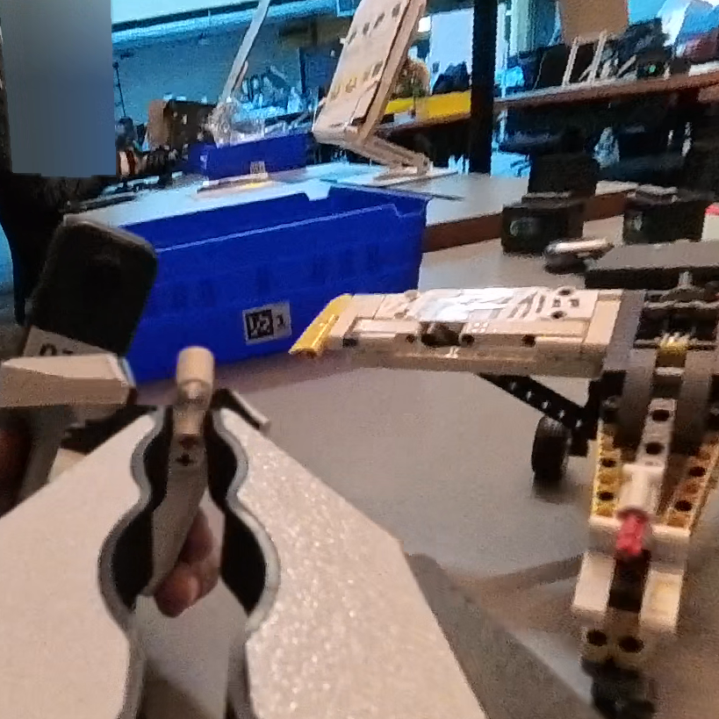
Input: How far is the surface at column 431, row 217 from me, looking through this camera? Give it in millimeters.
Output: 1006
Input: Range to the surface at column 623, row 80? Give it in millimeters.
Output: 2752
Input: What's the range from the camera to the surface at column 171, row 241? Give it in millimeters.
Output: 748
Input: Which is the far one, the surface at column 692, row 607 or the surface at column 377, row 593?
Output: surface at column 692, row 607
Input: Say the depth of the surface at column 401, row 233. Give it in millimeters.
Output: 613
